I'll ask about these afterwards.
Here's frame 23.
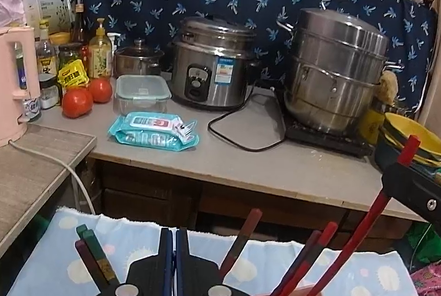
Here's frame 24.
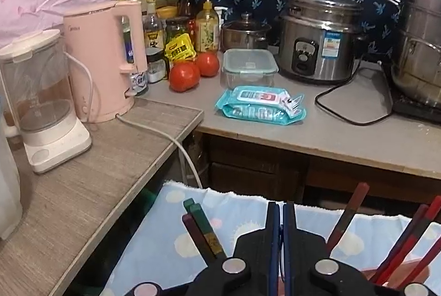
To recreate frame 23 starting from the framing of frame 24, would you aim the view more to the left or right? right
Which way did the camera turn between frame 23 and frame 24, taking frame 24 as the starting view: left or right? right
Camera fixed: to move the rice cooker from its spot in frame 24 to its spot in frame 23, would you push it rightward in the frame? no
